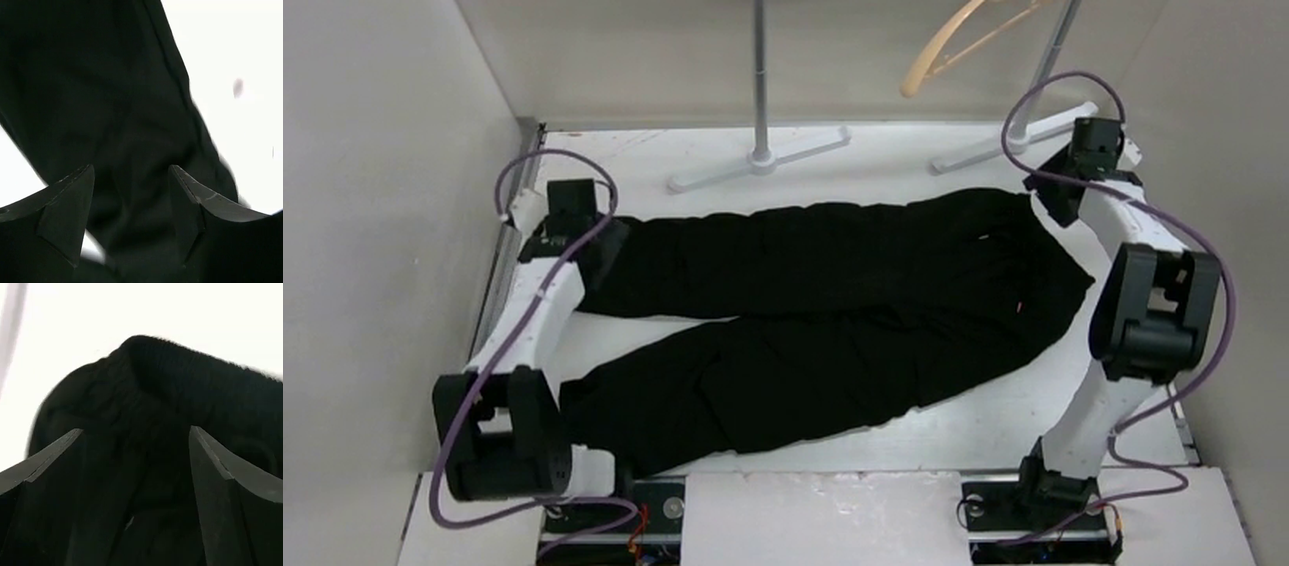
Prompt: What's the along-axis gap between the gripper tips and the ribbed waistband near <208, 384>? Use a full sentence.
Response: In the gripper's forward direction, the gap from the tips to the ribbed waistband near <208, 384> measures 6.4 cm.

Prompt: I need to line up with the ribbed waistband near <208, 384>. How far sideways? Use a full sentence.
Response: The left/right gap between the gripper fingers and the ribbed waistband near <208, 384> measures 4.8 cm to the right.

